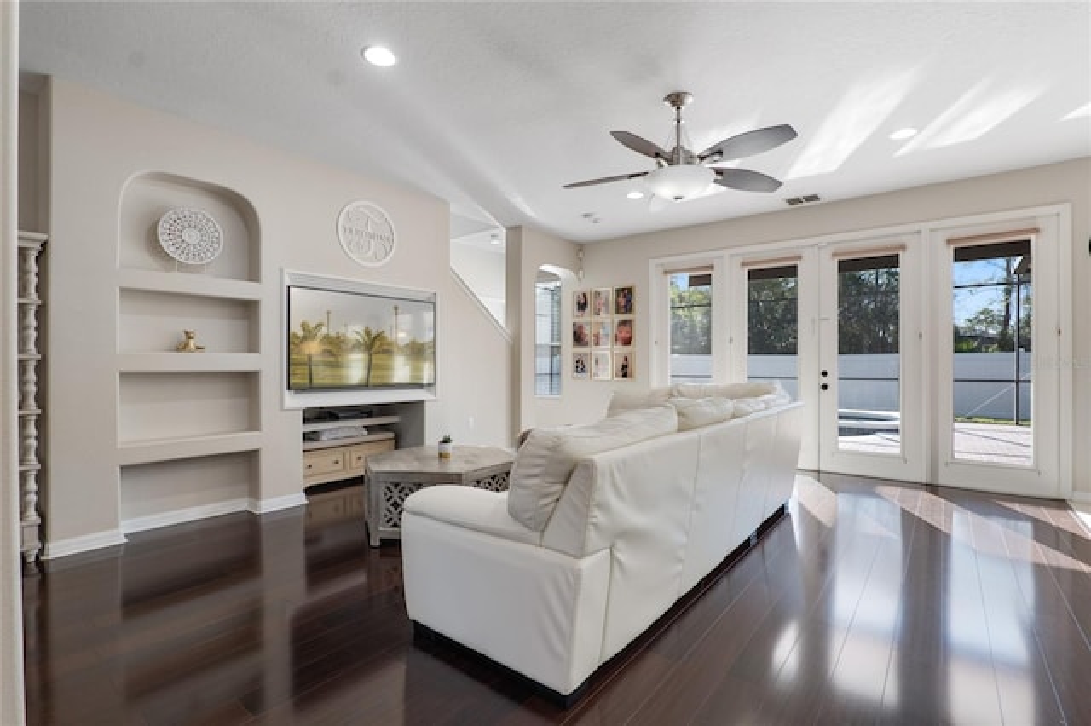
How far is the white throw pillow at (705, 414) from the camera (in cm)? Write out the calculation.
Edge pixels: (676, 414), (734, 409)
Physical span ≈ 27.6 cm
Apparent span = √((734 - 676)² + (414 - 409)²) = 58 px
Focal length ≈ 540 px
Depth = focal length × physical span / apparent span = 540 × 27.6 / 58 = 257.0 cm
